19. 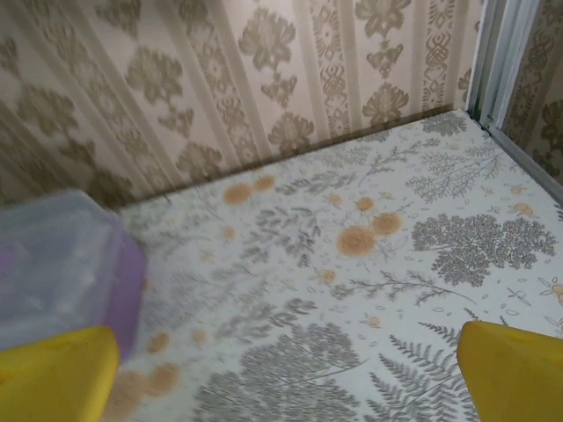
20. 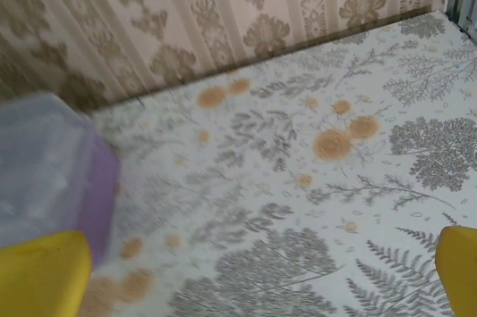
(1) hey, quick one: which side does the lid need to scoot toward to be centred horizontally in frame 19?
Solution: right
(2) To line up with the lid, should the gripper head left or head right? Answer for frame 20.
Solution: left
